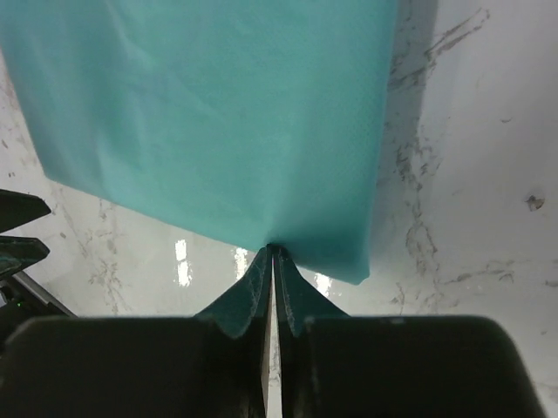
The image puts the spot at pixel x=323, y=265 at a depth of 16cm.
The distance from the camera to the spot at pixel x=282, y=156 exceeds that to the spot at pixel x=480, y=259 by 2cm.
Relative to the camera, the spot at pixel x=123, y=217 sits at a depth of 25cm.
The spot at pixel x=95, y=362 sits 3cm from the camera.
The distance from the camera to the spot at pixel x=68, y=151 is 23cm.
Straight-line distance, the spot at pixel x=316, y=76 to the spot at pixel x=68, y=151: 19cm.
